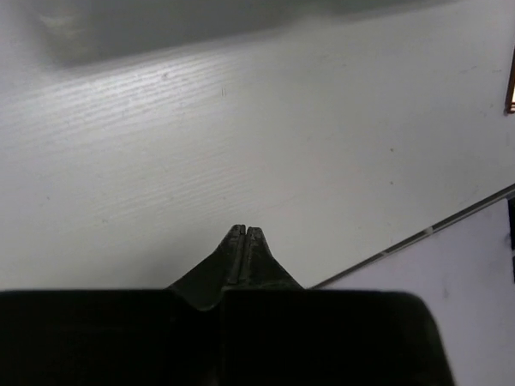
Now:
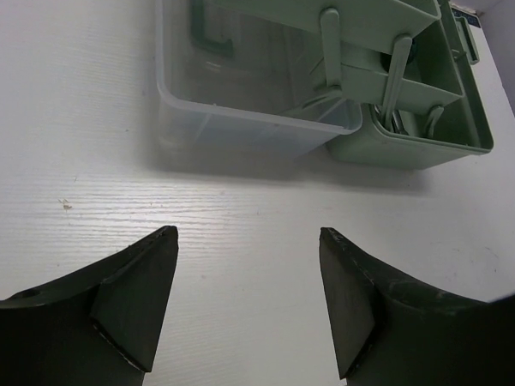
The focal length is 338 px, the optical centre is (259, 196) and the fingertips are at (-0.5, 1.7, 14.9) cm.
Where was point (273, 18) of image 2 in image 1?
out of view
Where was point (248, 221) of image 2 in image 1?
[212, 108]
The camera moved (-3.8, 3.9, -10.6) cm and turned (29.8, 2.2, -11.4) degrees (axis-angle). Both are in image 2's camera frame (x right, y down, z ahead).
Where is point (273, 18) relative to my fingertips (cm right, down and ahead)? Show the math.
In image 1: out of view, so can't triangulate
Depth by eye ≈ 23.5 cm
Right of the camera = (x - centre x) · depth / focal length = (273 - 259) · 23.5 / 338 = 1.0 cm
Down from the camera = (y - centre y) · depth / focal length = (18 - 196) · 23.5 / 338 = -12.4 cm
Offset = (right, down, depth) - fingertips = (1.0, -12.4, 23.5) - (-0.5, 1.7, 14.9) = (1.5, -14.1, 8.6) cm
Would closing now pinch that exact spot? no
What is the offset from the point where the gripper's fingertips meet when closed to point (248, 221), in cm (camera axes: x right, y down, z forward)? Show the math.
In image 1: (212, 108)
Lens distortion: small
With the camera's turn undone = (212, 108) rotated by (-29.8, -2.2, 11.4) degrees = (199, 278)
Disparity in y = 278 - 221 = 57 px
Pixels from centre = 278 - 196 = 82 px
Depth = (focal length · move down - pixels from centre · move ahead) / disparity = (338 · 3.9 - 82 · (-10.6)) / 57 = (1318.2 - (-869.2)) / 57 = 2187.4 / 57 = 38.4 cm
Right of the camera = (x - centre x) · depth / focal length = (248 - 259) · 38.4 / 338 = -1.2 cm
Down from the camera = (y - centre y) · depth / focal length = (221 - 196) · 38.4 / 338 = 2.8 cm
Offset = (right, down, depth) - fingertips = (-1.2, 2.8, 38.4) - (-0.5, 1.7, 14.9) = (-0.7, 1.1, 23.5) cm
Would closing now pinch that exact spot? no
